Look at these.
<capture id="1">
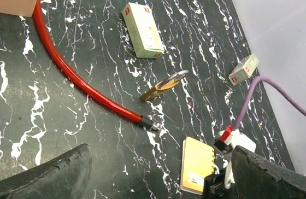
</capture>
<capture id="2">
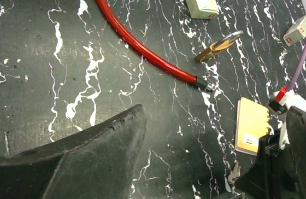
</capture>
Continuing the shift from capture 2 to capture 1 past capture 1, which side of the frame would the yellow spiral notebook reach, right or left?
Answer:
left
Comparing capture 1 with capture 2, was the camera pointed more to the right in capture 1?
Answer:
yes
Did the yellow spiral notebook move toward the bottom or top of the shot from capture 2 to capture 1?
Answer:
bottom
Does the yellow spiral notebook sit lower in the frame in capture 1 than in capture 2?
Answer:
yes
